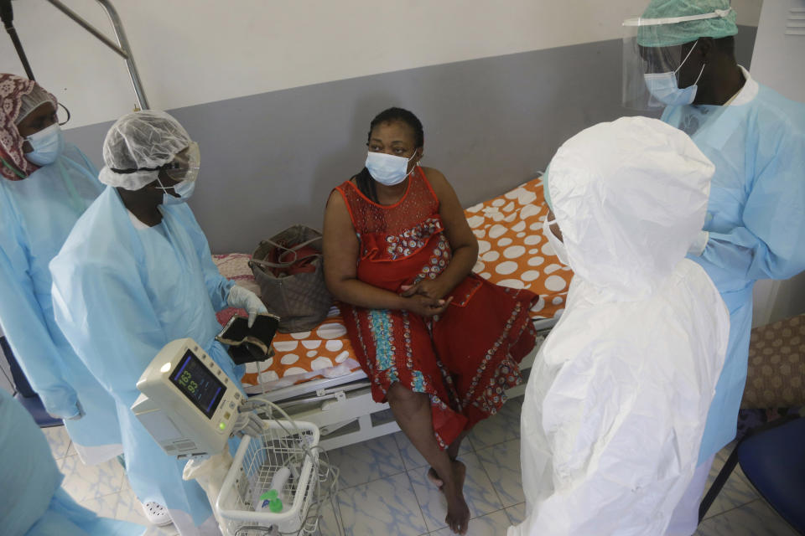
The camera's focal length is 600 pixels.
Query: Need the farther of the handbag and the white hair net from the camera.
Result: the handbag
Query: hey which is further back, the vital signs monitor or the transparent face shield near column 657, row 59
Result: the transparent face shield
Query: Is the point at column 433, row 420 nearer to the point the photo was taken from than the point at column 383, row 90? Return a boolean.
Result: true
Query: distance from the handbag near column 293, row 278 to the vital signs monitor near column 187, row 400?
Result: about 0.86m
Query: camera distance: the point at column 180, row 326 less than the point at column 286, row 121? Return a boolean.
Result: true
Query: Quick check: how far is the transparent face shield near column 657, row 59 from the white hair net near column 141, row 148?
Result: about 1.30m
